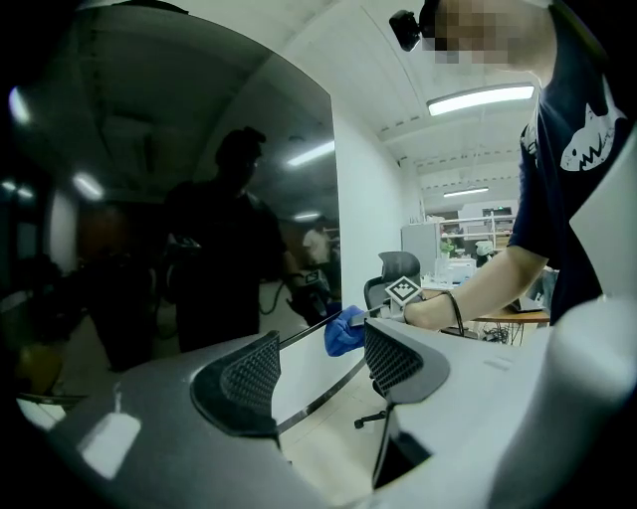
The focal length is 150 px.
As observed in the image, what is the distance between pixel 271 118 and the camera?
22.2 cm

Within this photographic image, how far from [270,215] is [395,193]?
92.78 inches

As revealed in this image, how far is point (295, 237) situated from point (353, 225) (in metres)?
0.977

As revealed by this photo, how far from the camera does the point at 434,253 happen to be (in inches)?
69.64

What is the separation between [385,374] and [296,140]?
37.6 centimetres

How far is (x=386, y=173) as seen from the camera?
184.6 centimetres

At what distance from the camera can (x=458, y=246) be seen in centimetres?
325.6

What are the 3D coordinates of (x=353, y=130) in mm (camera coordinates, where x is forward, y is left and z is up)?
(1287, -330, 1256)

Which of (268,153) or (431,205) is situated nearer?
(268,153)

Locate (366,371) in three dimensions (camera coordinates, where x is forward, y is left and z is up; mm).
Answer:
(1184, -430, -1151)

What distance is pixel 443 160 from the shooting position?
224.1 cm

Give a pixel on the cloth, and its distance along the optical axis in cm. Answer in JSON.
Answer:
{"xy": [342, 334], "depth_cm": 32.3}

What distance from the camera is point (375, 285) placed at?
738mm

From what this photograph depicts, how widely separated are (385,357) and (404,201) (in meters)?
2.975

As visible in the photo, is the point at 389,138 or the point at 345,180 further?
the point at 389,138

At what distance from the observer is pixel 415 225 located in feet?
6.476

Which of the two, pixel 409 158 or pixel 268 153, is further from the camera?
pixel 409 158

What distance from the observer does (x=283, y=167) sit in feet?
0.821
